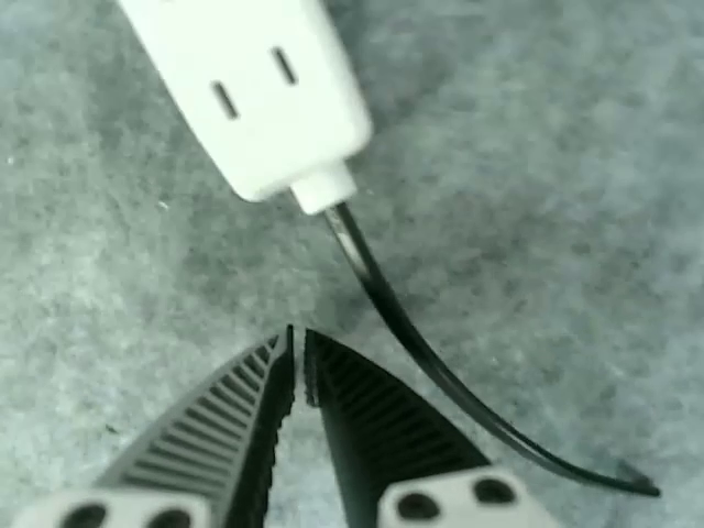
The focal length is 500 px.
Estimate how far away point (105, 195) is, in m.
0.115
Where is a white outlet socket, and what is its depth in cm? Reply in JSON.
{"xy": [257, 100], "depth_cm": 8.7}
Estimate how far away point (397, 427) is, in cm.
8.6
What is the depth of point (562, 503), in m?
0.141
